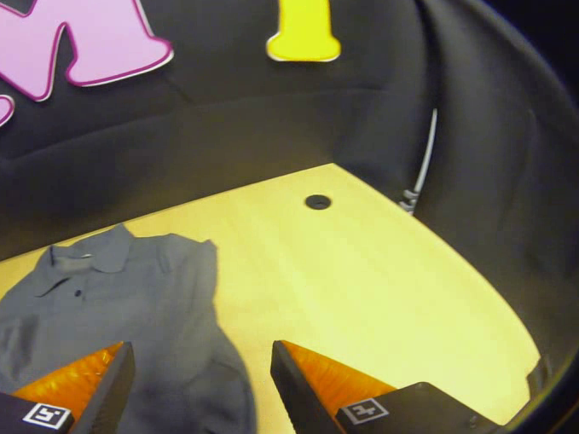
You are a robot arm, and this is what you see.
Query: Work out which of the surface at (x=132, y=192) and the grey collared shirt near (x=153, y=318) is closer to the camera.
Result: The grey collared shirt near (x=153, y=318).
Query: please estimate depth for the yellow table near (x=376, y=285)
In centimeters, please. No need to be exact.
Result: 37 centimeters.
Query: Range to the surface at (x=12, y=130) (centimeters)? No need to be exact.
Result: 22 centimeters.
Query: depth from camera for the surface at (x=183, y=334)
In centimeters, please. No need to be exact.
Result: 27 centimeters.
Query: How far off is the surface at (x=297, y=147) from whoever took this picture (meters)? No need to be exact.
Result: 0.58 meters.
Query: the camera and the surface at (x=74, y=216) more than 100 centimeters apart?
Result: No.
